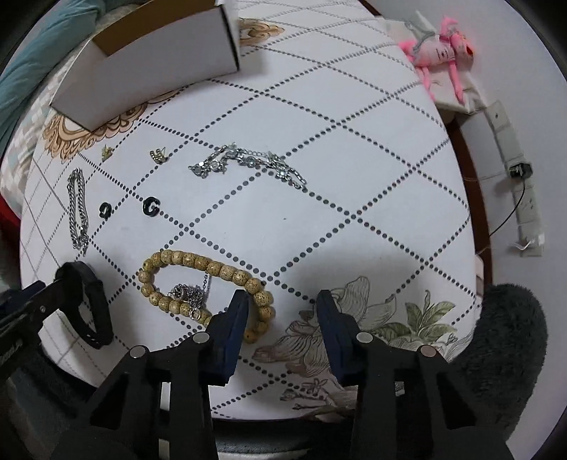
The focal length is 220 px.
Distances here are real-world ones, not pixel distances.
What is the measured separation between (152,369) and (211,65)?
0.20 m

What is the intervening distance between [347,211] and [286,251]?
1.77 inches

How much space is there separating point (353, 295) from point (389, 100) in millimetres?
154

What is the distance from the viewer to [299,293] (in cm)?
12.7

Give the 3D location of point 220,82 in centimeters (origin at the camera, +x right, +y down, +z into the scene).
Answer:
(-5.1, -13.2, 14.2)

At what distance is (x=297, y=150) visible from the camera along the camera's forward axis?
13.4cm

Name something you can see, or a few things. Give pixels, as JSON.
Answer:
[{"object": "silver charm bracelet", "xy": [248, 161]}, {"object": "wooden bead bracelet", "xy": [198, 264]}]

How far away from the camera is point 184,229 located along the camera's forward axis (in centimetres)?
13.3

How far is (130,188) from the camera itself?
13.8 centimetres

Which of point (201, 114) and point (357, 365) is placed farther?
point (201, 114)

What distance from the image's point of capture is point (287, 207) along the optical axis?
0.431ft

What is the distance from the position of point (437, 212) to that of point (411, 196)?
0.03m

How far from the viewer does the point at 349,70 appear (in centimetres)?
13.8

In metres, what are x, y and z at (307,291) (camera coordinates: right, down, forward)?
(0.015, 0.030, 0.127)

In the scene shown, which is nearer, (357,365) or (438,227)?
(357,365)

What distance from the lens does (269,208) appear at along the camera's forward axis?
13.2 centimetres

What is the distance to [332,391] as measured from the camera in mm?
120
